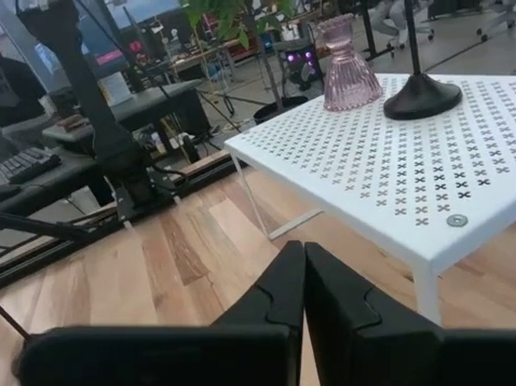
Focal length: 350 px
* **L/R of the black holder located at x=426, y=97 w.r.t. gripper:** Right
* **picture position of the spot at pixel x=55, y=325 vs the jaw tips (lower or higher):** Lower
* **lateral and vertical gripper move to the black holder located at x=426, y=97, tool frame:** Right by 13 cm, up by 3 cm
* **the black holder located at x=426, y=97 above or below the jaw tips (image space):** Above
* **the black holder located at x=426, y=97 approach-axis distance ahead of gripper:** 23 cm
